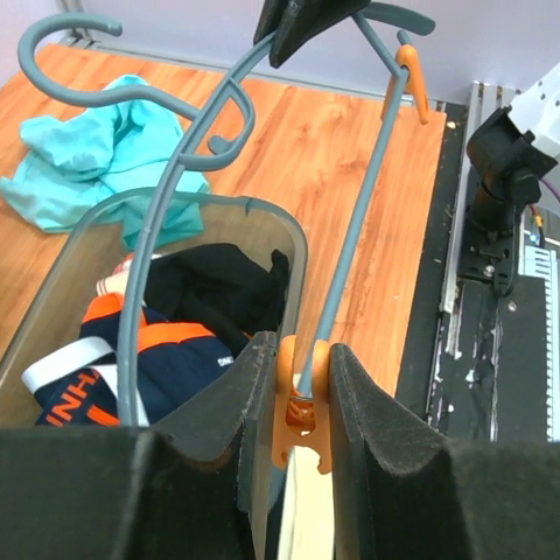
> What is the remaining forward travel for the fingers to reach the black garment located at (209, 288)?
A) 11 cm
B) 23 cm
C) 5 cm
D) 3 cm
B
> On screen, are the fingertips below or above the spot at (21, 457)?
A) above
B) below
A
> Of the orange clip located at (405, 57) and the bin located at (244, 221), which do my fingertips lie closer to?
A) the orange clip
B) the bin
A
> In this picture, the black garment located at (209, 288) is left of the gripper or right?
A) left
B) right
A
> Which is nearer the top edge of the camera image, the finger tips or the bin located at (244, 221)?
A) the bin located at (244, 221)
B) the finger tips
A
